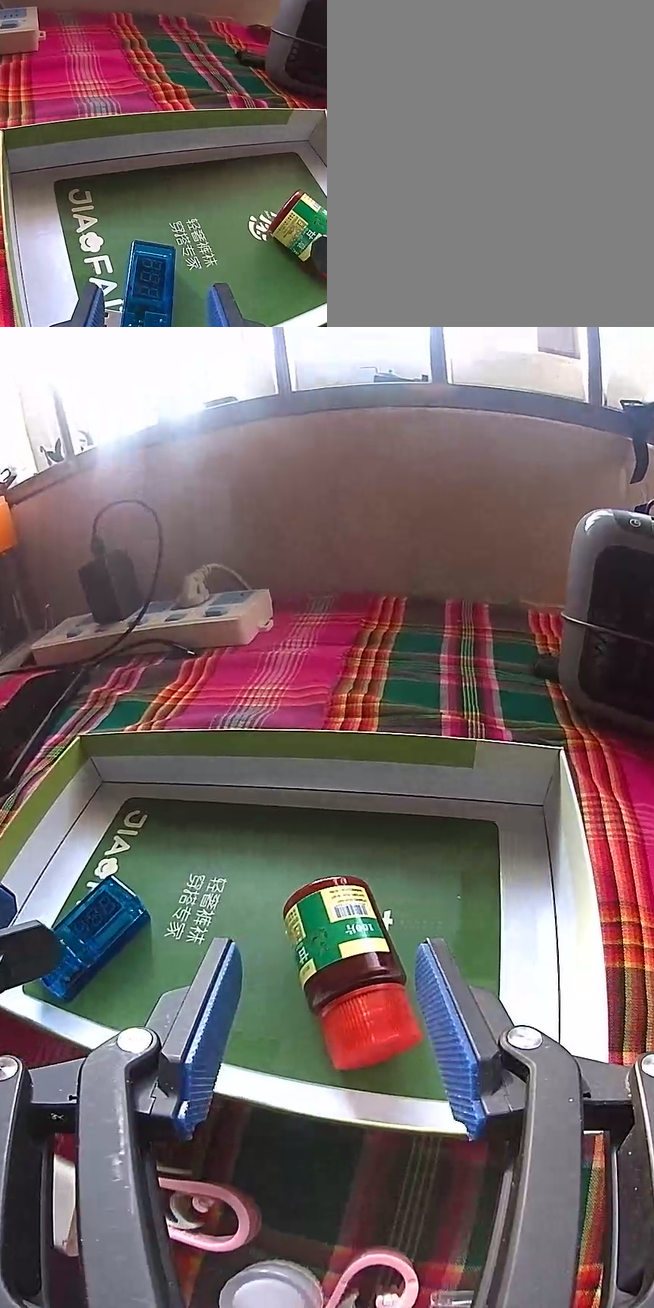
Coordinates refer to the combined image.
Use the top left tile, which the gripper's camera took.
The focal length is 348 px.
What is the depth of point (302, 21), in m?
0.288
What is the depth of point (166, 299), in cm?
15.0
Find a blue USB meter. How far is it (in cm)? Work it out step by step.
Position in the image: (147, 296)
Opposite edges: (124, 296), (173, 303)
Apparent span = √((173 − 124)² + (303 − 296)²) = 49 px
Actual span ≈ 2.2 cm
Distance from the camera = focal length × actual span / apparent span = 348 × 2.2 / 49 = 15.6 cm
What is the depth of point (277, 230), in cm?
19.0
